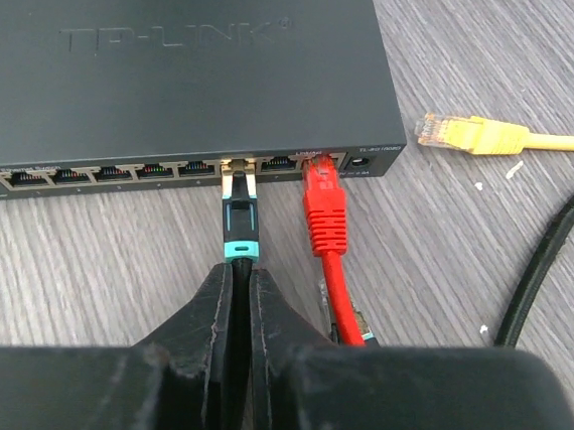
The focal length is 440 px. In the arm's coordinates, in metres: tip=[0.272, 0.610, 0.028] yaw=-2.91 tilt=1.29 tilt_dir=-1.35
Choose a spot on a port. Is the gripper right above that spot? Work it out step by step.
Port: pixel (238, 168)
Going straight down, the gripper lands at: (240, 280)
Offset right in the image ≈ -0.001 m
Offset up in the image ≈ 0.034 m
Image right, in the arm's axes = (cos(yaw), sin(yaw)) = (cos(-2.91), sin(-2.91)) = (-0.973, -0.230)
Image up, in the arm's axes = (-sin(yaw), cos(yaw)) = (0.230, -0.973)
Move = offset right * image right + offset up * image up = -0.001 * (-0.973, -0.230) + 0.034 * (0.230, -0.973) = (0.009, -0.033) m
Target = tip + move = (0.272, 0.610) + (0.009, -0.033) = (0.281, 0.577) m
Length of the move = sqrt(0.009^2 + (-0.033)^2) = 0.034 m
Lined up (within 0.02 m)? 0.034 >= 0.02, so no
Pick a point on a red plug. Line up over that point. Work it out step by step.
Red plug: pixel (322, 200)
Going straight down, the gripper lands at: (240, 280)
Offset right in the image ≈ 0.027 m
Offset up in the image ≈ 0.023 m
Image right, in the arm's axes = (cos(yaw), sin(yaw)) = (cos(-2.91), sin(-2.91)) = (-0.973, -0.230)
Image up, in the arm's axes = (-sin(yaw), cos(yaw)) = (0.230, -0.973)
Move = offset right * image right + offset up * image up = 0.027 * (-0.973, -0.230) + 0.023 * (0.230, -0.973) = (-0.021, -0.029) m
Target = tip + move = (0.272, 0.610) + (-0.021, -0.029) = (0.251, 0.581) m
Length of the move = sqrt((-0.021)^2 + (-0.029)^2) = 0.036 m
Lined up before moving (within 0.02 m)? 0.036 >= 0.02, so no
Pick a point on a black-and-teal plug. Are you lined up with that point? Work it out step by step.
Black-and-teal plug: pixel (240, 221)
Going straight down, the gripper lands at: (240, 280)
Offset right in the image ≈ 0.000 m
Offset up in the image ≈ 0.016 m
Image right, in the arm's axes = (cos(yaw), sin(yaw)) = (cos(-2.91), sin(-2.91)) = (-0.973, -0.230)
Image up, in the arm's axes = (-sin(yaw), cos(yaw)) = (0.230, -0.973)
Move = offset right * image right + offset up * image up = 0.000 * (-0.973, -0.230) + 0.016 * (0.230, -0.973) = (0.004, -0.016) m
Target = tip + move = (0.272, 0.610) + (0.004, -0.016) = (0.276, 0.594) m
Length of the move = sqrt(0.004^2 + (-0.016)^2) = 0.016 m
Lined up (within 0.02 m)? 0.016 < 0.02, so yes
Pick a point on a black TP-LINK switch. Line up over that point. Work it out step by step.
Black TP-LINK switch: pixel (164, 75)
Going straight down, the gripper lands at: (240, 280)
Offset right in the image ≈ -0.028 m
Offset up in the image ≈ 0.064 m
Image right, in the arm's axes = (cos(yaw), sin(yaw)) = (cos(-2.91), sin(-2.91)) = (-0.973, -0.230)
Image up, in the arm's axes = (-sin(yaw), cos(yaw)) = (0.230, -0.973)
Move = offset right * image right + offset up * image up = -0.028 * (-0.973, -0.230) + 0.064 * (0.230, -0.973) = (0.042, -0.056) m
Target = tip + move = (0.272, 0.610) + (0.042, -0.056) = (0.314, 0.554) m
Length of the move = sqrt(0.042^2 + (-0.056)^2) = 0.070 m
Lined up before moving (within 0.02 m)? 0.070 >= 0.02, so no
